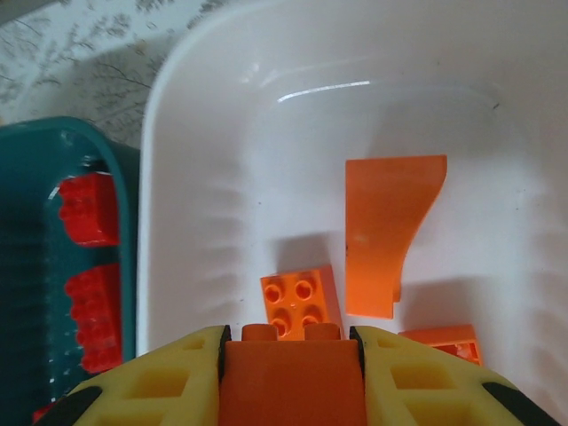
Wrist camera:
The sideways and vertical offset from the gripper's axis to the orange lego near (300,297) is 0.6 centimeters to the right and 3.1 centimeters down.
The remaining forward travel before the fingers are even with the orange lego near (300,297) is 5.8 centimeters.
